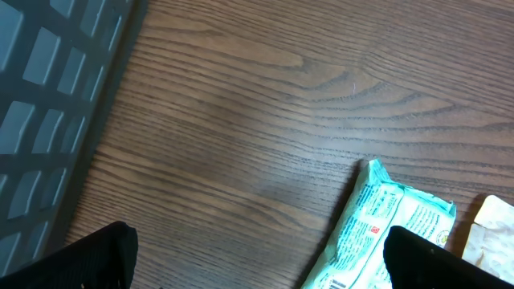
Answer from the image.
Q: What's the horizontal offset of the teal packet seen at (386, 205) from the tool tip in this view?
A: right: 9.2 cm
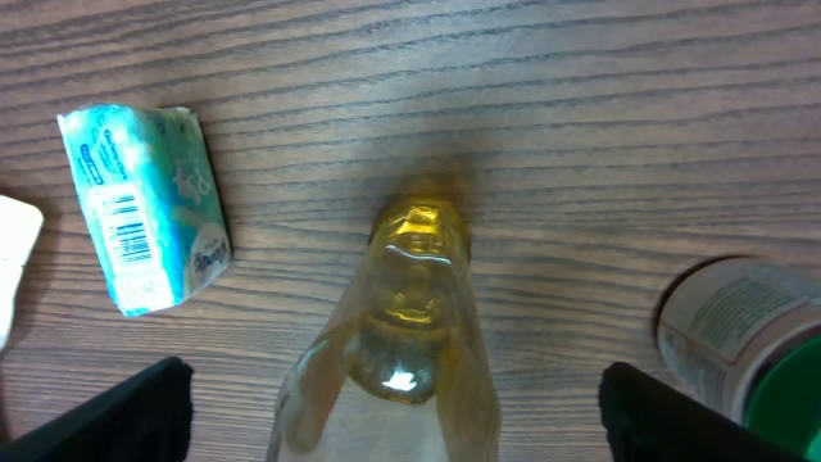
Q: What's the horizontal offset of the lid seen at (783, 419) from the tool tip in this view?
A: right: 11.2 cm
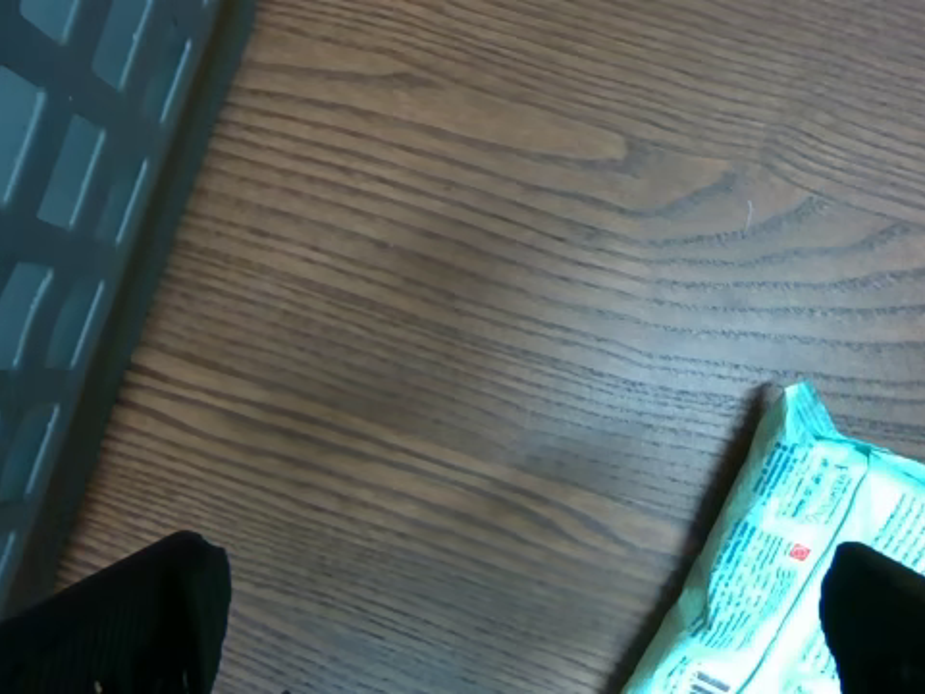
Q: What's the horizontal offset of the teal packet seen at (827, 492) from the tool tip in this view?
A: right: 9.2 cm
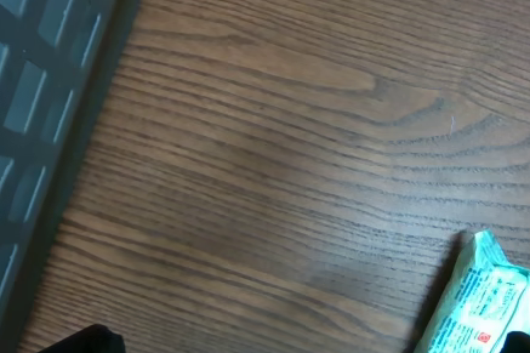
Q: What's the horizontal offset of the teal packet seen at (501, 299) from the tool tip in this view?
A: right: 9.1 cm
